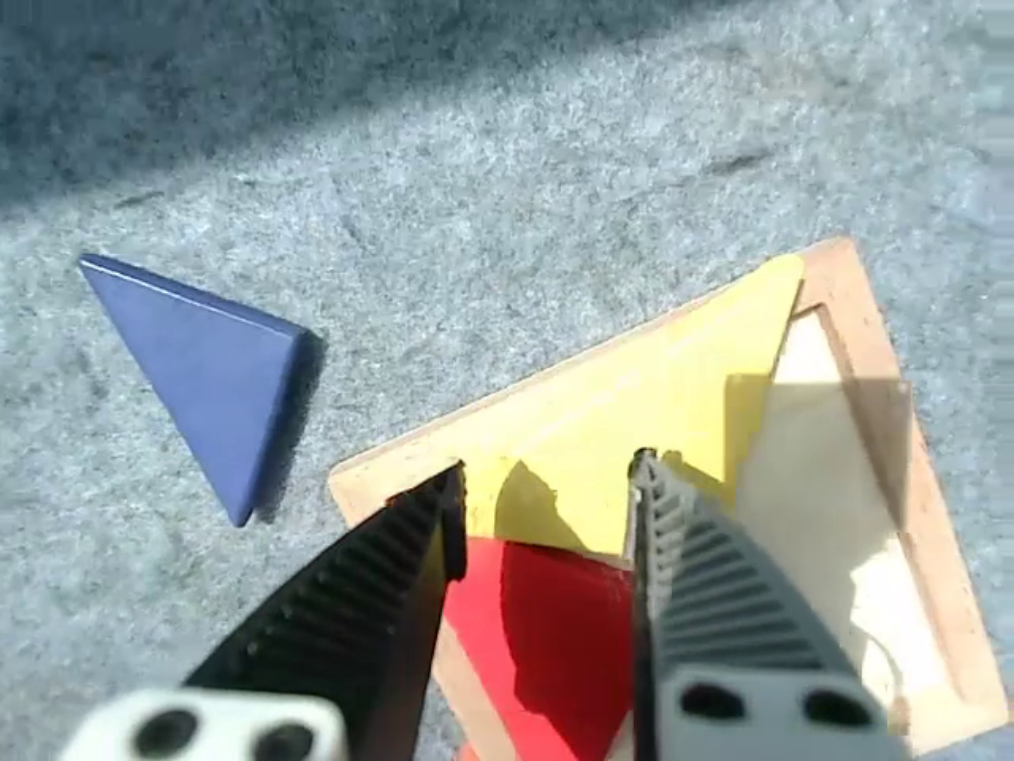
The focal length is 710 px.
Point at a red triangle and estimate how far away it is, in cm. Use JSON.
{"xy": [547, 627], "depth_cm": 16.5}
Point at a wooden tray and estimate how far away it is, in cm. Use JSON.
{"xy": [935, 539], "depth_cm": 15.9}
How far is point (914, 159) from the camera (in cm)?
14.7
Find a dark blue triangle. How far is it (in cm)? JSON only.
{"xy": [214, 373], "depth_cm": 15.1}
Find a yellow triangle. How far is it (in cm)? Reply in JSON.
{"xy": [666, 397], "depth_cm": 15.2}
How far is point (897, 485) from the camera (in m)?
0.16
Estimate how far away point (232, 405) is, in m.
0.15
